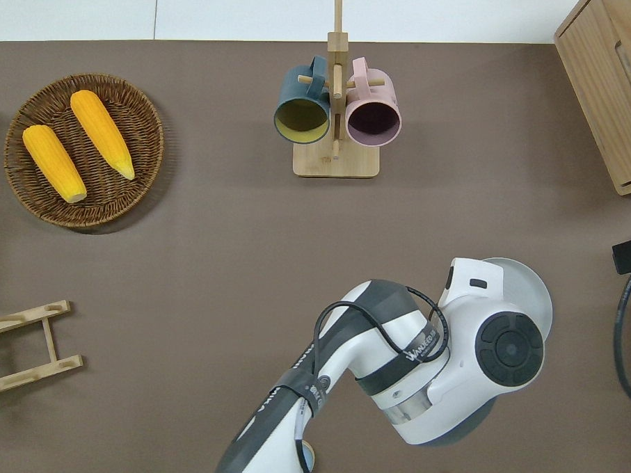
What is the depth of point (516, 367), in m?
0.447
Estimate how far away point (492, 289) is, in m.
0.601
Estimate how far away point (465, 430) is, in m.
0.484
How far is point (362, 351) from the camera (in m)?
0.475
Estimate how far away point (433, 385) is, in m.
0.471
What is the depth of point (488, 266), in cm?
61.3
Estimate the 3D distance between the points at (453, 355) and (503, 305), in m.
0.071
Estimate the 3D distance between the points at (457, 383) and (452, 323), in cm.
7.2
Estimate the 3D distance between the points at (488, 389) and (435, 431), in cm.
7.1
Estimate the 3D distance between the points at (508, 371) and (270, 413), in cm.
21.8
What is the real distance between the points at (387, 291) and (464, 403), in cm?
12.9
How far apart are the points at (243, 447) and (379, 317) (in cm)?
16.9
